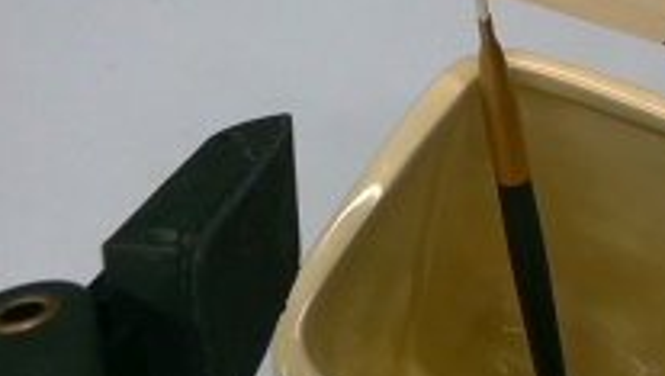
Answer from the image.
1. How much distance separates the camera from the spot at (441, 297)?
Maybe 7.9 in.
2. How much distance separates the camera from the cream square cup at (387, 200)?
Maybe 5.2 in.
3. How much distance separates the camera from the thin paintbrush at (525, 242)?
Maybe 5.8 in.
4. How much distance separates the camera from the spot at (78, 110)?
Maybe 11.9 in.
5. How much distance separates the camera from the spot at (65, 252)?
Maybe 10.5 in.
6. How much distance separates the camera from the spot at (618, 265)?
Maybe 6.9 in.
